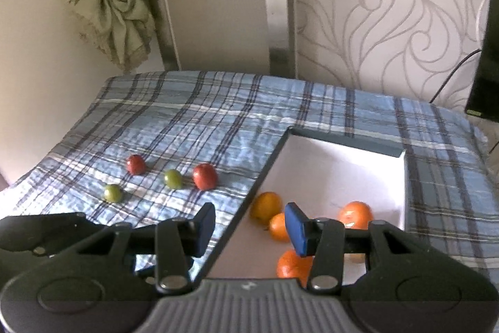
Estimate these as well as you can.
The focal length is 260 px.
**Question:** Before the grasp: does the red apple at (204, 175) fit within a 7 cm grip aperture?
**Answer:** Yes.

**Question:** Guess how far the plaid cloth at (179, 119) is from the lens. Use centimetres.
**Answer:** 48.0 cm.

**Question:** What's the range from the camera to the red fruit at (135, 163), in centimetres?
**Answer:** 36.1 cm.

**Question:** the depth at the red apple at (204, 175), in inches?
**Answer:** 12.8 in.

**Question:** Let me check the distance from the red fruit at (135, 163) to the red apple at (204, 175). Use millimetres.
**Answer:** 121 mm.

